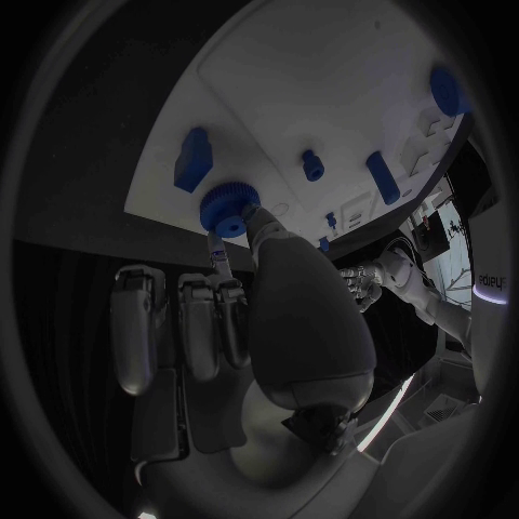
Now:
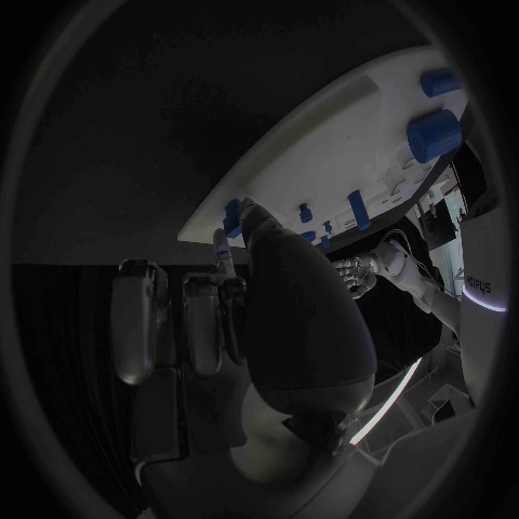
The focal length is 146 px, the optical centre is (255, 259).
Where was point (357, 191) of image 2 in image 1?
[377, 153]
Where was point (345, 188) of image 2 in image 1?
[364, 144]
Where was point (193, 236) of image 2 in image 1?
[149, 210]
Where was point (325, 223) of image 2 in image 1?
[329, 215]
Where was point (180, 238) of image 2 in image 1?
[133, 213]
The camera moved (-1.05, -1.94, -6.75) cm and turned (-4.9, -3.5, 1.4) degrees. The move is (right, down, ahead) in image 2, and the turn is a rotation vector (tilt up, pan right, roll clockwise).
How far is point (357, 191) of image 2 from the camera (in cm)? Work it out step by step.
Match in image 1: (377, 153)
Lens distortion: too large to triangulate
Estimated depth ≈ 14.4 cm
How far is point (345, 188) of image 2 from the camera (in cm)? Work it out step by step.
Match in image 1: (364, 144)
Lens distortion: too large to triangulate
Estimated depth ≈ 13.9 cm
